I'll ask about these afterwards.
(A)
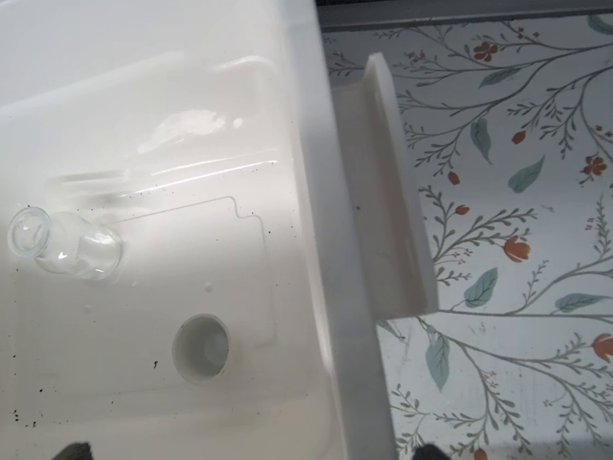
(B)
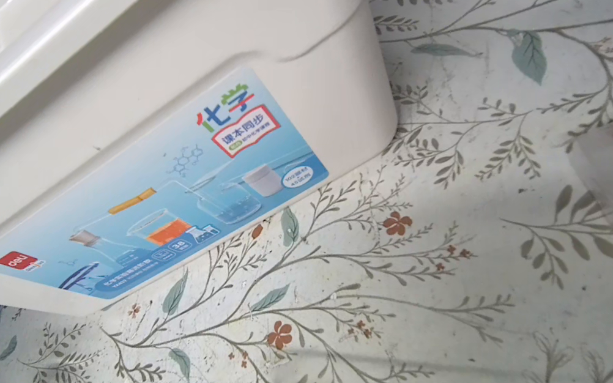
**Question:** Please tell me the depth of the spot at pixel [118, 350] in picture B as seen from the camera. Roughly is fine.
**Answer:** About 0.28 m.

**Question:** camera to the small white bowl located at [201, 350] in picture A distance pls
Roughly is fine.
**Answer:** Roughly 0.27 m.

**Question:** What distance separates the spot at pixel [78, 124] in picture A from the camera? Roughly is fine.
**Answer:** Looks like 0.23 m.

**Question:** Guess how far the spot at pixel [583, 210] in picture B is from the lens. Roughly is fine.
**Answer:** It's about 0.20 m away.

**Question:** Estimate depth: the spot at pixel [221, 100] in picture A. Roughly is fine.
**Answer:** Its depth is about 0.24 m.

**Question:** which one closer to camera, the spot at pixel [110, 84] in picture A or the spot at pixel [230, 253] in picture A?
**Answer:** The spot at pixel [110, 84] in picture A is nearer the lens.

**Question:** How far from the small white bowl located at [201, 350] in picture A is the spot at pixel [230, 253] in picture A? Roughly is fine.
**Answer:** That's roughly 0.08 m.

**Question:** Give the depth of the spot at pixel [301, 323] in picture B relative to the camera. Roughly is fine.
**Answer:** Looks like 0.23 m.

